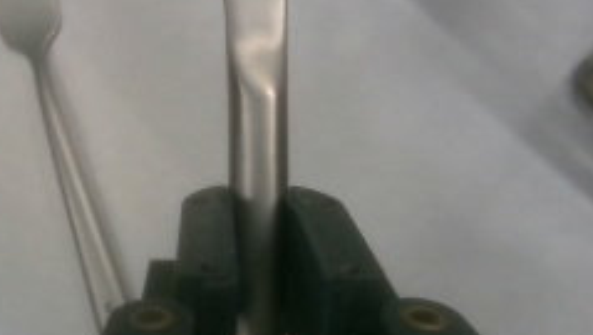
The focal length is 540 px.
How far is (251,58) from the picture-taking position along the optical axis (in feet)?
0.328

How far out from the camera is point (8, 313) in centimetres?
16.1

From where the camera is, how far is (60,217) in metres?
0.170

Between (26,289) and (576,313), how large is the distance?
171 millimetres

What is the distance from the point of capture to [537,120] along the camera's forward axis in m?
0.187

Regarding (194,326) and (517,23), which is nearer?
(194,326)

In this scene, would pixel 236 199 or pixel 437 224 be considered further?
pixel 437 224

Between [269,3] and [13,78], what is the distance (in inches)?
4.90

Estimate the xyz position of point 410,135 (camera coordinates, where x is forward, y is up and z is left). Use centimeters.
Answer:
(18.4, 1.0, -3.6)

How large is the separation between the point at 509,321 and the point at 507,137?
5.7 cm

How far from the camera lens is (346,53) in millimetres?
190

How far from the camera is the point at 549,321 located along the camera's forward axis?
6.76 inches

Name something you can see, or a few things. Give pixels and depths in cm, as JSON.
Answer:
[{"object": "table knife", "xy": [259, 58], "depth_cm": 10.0}]

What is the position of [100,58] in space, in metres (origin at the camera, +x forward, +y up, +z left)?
(0.185, 0.039, 0.069)

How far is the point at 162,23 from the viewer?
0.190 metres

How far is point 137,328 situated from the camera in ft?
0.206

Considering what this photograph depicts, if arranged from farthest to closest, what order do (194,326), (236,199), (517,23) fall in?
(517,23) → (236,199) → (194,326)

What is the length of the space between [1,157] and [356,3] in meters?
0.134
